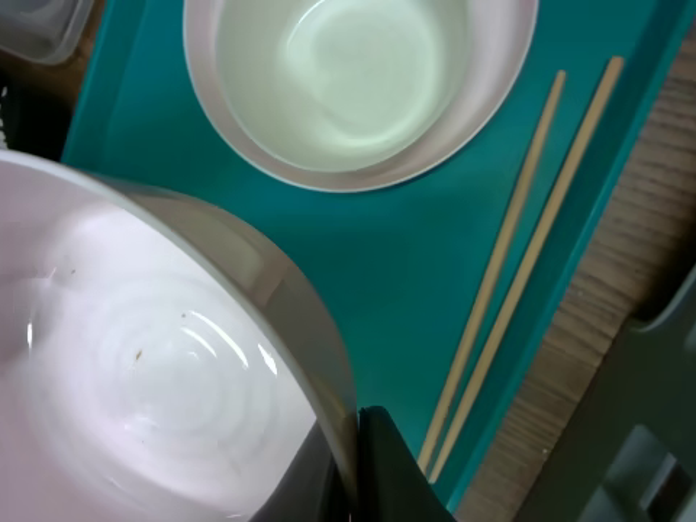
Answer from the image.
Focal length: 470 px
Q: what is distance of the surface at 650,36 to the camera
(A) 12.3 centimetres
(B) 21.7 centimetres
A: B
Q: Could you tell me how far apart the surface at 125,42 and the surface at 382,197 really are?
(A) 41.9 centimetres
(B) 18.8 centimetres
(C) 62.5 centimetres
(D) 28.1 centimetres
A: B
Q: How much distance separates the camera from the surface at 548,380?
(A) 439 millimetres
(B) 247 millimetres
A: B
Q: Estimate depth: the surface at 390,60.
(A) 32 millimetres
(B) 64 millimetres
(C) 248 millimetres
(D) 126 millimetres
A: C
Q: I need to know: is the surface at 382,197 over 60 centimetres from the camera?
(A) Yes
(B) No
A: B
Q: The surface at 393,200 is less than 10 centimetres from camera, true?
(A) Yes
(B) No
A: B
